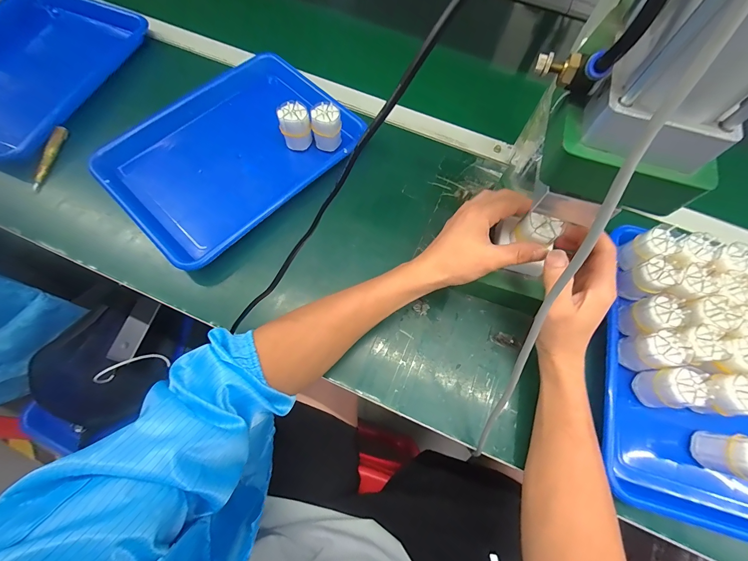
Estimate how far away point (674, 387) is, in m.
0.329
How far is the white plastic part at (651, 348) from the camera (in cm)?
36.2
